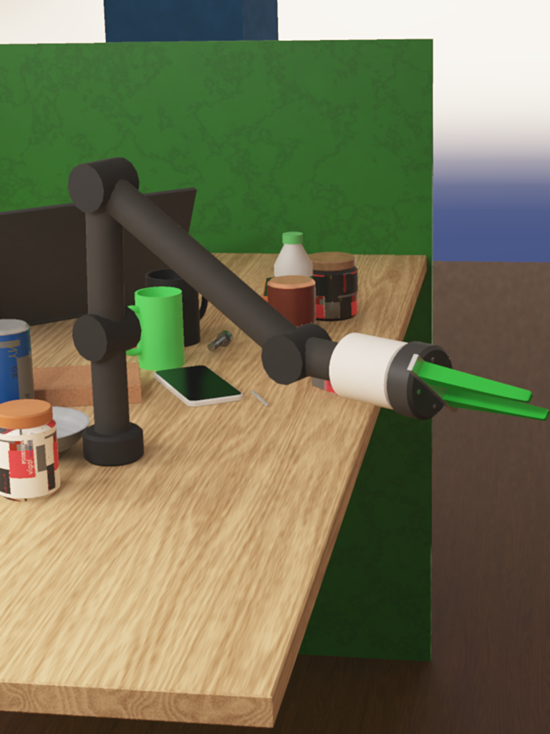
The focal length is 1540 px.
Q: I want to know how far the bolt at (221,340) is from the camera. I need it in meters.
A: ~2.2 m.
Q: Compute the norm of the vector from the bolt at (221,340) to the point at (54,466). I need it in meters.
A: ~0.6 m.
Q: The point at (424,593) and the jar at (28,451): which one is nearer to the camera?
A: The jar at (28,451).
